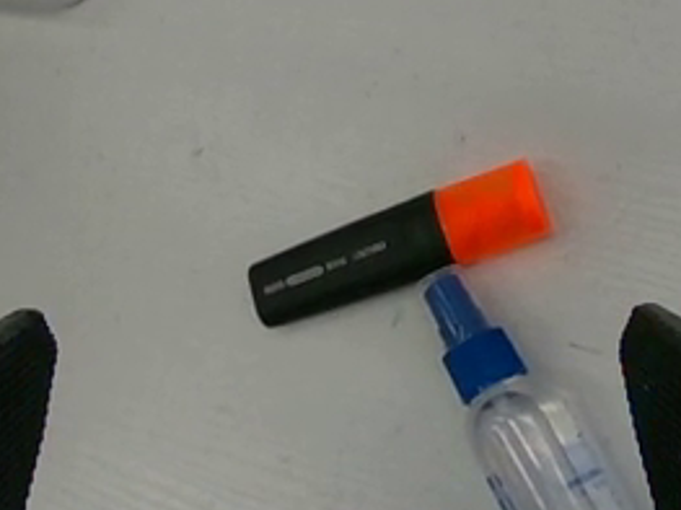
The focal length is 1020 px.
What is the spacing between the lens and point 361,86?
0.367 m

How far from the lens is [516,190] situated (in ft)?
1.068

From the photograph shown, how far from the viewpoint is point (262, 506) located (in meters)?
0.357

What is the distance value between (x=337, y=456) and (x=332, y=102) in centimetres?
12.5

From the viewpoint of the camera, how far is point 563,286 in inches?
13.08

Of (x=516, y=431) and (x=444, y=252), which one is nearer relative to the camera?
(x=516, y=431)

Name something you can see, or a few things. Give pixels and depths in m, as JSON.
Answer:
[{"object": "orange-capped highlighter", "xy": [392, 249], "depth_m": 0.338}]

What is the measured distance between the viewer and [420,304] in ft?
1.143

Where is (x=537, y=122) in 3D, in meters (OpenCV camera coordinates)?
(0.067, -0.045, 0.343)

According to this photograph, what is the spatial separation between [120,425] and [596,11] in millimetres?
226

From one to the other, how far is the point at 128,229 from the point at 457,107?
0.442ft

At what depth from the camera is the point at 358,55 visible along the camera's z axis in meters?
0.369

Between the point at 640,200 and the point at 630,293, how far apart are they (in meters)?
0.030

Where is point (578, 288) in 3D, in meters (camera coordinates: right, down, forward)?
(0.077, 0.011, 0.330)

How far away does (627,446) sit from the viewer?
320mm

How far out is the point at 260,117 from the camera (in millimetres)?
379

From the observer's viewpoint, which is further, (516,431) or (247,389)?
(247,389)

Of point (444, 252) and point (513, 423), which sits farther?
point (444, 252)
